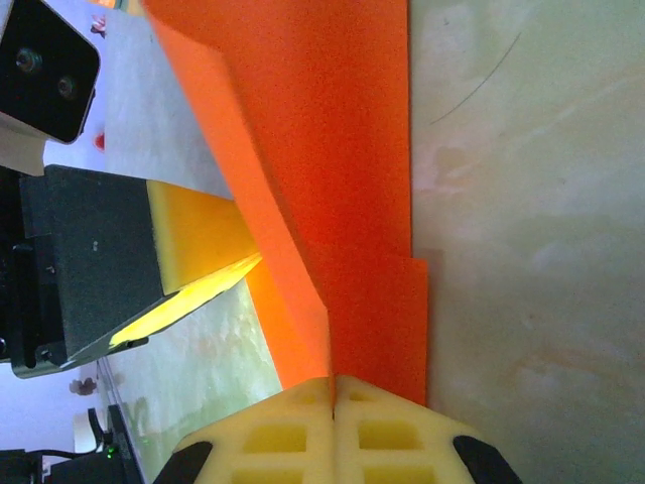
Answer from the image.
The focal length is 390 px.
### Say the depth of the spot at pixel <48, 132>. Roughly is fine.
Close to 0.15 m.

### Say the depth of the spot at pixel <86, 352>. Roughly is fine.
Close to 0.12 m.

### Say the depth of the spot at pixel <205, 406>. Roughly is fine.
Close to 0.20 m.

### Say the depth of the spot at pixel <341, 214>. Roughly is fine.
Close to 0.09 m.

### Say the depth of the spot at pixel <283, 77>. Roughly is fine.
Close to 0.09 m.

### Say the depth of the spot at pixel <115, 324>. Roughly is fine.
Close to 0.11 m.

